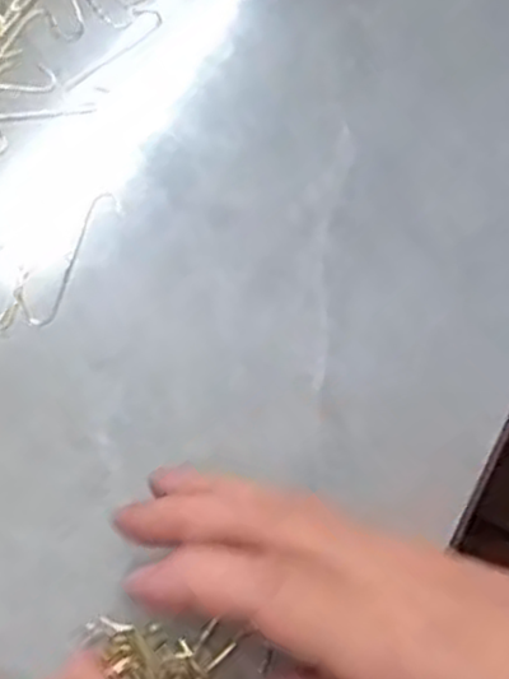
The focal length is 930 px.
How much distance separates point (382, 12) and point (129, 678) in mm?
301

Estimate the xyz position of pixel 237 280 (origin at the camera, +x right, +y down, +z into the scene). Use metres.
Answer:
(-0.007, -0.023, 0.365)

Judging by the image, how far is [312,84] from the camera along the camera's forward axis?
40.9 cm

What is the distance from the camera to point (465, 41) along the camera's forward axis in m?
0.417

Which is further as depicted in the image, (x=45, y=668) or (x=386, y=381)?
(x=386, y=381)

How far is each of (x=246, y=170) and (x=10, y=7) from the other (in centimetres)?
13.5

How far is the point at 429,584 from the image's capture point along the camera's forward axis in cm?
26.5

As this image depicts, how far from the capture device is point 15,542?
31.9 centimetres

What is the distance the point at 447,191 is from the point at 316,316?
0.084m

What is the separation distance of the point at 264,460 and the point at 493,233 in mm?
137

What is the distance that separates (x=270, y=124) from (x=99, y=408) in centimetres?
14.6

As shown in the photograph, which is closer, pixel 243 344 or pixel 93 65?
pixel 243 344

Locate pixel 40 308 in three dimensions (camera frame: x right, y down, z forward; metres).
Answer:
(-0.081, -0.012, 0.348)

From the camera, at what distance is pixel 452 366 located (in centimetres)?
35.6

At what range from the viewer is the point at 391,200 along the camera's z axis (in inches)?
15.17

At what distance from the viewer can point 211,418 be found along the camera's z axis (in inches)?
13.30

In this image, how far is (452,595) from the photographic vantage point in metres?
0.264

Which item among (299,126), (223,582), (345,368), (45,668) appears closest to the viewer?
(223,582)

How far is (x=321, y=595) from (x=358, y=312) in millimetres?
133

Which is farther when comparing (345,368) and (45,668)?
(345,368)

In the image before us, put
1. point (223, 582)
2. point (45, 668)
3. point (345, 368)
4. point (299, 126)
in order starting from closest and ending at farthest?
point (223, 582), point (45, 668), point (345, 368), point (299, 126)

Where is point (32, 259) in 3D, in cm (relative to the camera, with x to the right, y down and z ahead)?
(-8.6, -3.1, 35.7)

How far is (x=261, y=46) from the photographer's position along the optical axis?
0.411m
